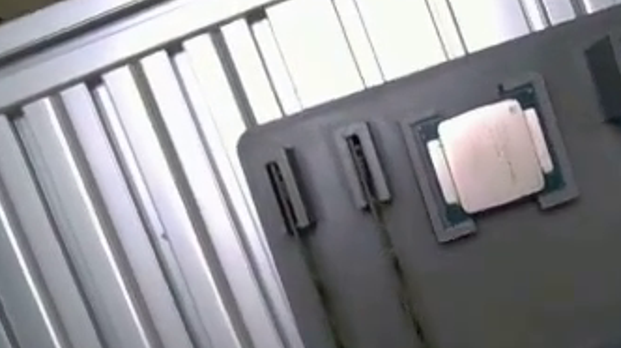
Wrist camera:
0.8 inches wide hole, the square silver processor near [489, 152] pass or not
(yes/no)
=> No.
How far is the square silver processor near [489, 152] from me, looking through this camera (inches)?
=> That's 12.5 inches.
